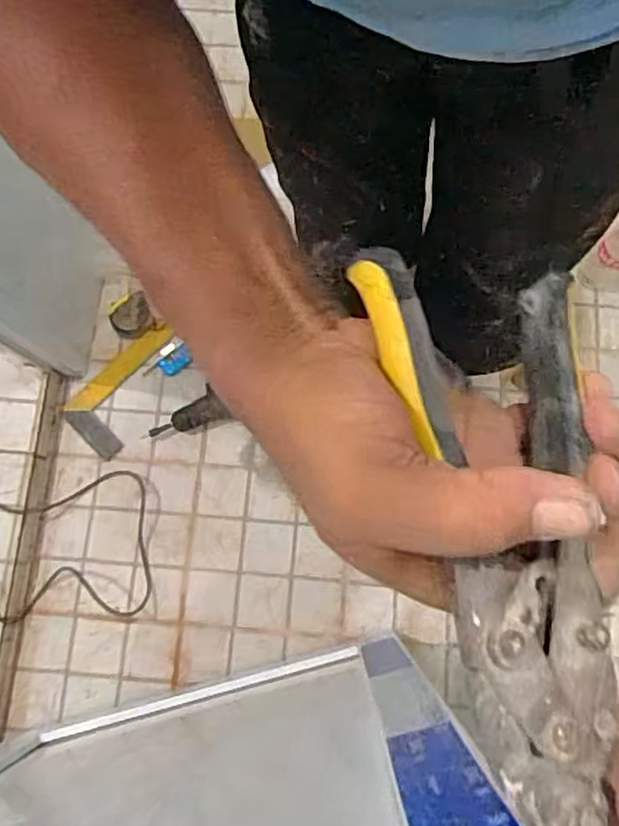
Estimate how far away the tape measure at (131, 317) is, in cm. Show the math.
Endpoints: (113, 330), (148, 302)
Physical size ≈ 8.0 cm
Size in pixels = √((148 - 113)² + (330 - 302)²) = 45 px
Focal length ≈ 690 px
Depth = focal length · physical size / size in pixels = 690 · 8.0 / 45 = 122.7 cm
